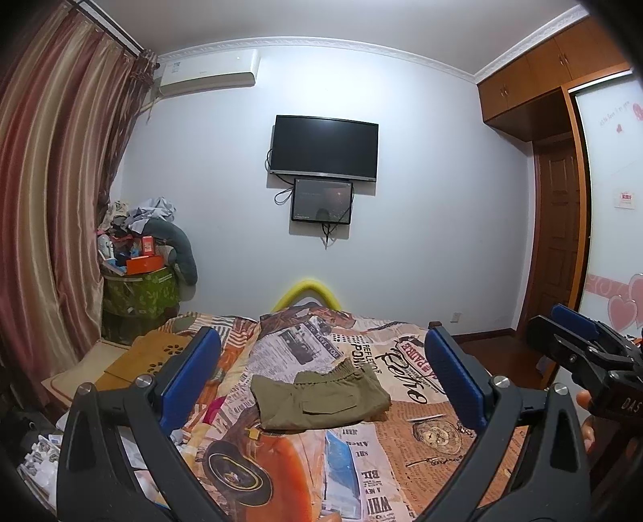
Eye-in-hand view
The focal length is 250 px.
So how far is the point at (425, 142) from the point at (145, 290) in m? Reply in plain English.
Measured point to point, the point at (425, 142) and the point at (145, 290) are 2.23 meters apart.
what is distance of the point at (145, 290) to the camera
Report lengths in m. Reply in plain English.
The camera is separated from the point at (145, 290) by 1.21 meters.
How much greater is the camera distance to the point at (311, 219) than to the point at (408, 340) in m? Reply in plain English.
The depth of the point at (311, 219) exceeds that of the point at (408, 340) by 0.79 meters.
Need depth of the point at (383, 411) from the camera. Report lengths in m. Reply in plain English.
In this image, the depth of the point at (383, 411) is roughly 0.45 meters.
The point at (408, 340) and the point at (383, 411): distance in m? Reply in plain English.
Measured in 3D, the distance from the point at (408, 340) to the point at (383, 411) is 0.42 meters.
